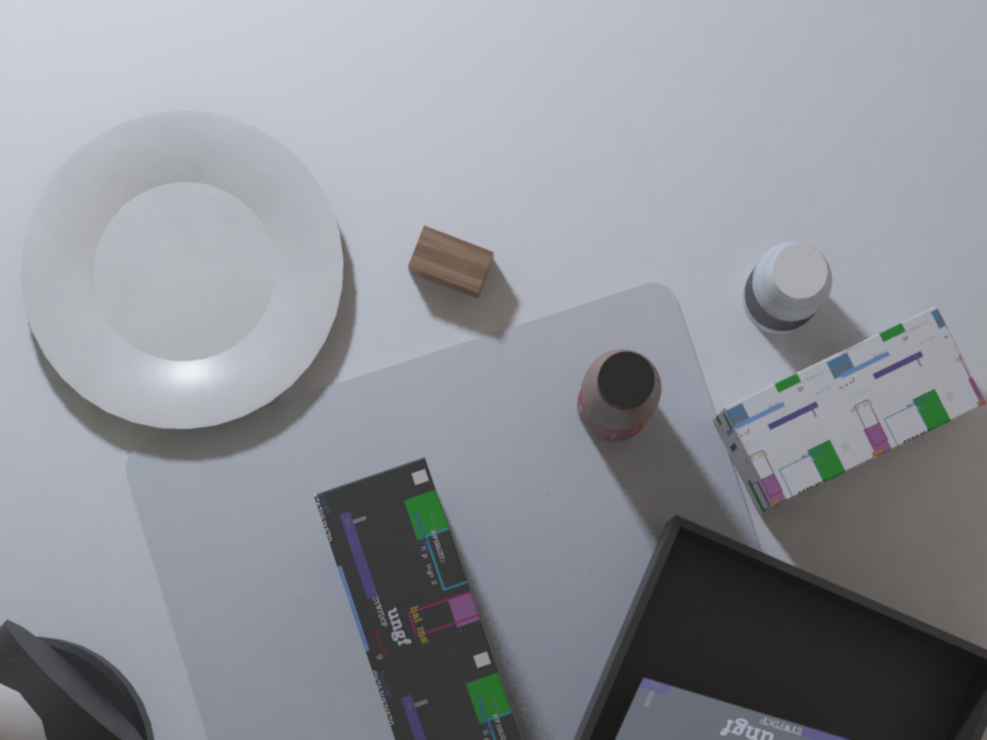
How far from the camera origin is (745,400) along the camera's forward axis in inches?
53.64

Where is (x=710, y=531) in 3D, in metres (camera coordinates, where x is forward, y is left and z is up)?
(1.356, -0.119, -0.089)

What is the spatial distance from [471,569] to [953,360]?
299 millimetres

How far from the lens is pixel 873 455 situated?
1.359 meters

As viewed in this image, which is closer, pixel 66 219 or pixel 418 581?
pixel 418 581

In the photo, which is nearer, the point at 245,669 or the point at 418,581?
the point at 418,581

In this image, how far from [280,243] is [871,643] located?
41.3cm

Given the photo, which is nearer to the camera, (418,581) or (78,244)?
(418,581)

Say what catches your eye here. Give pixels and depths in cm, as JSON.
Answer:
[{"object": "block", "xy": [451, 262], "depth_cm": 142.5}, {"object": "box", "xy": [847, 409], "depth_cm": 136.2}]

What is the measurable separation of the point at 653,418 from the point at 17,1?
45.1 centimetres

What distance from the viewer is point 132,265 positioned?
1445 millimetres

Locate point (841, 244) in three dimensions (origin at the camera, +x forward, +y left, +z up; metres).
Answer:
(1.452, -0.205, 0.074)

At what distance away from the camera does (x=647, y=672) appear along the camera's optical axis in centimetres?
141.9

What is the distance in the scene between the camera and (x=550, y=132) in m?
1.460

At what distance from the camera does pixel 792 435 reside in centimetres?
136.0

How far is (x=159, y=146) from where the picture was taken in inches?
56.90

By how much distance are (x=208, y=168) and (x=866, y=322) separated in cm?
39.5

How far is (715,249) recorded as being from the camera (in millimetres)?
1452
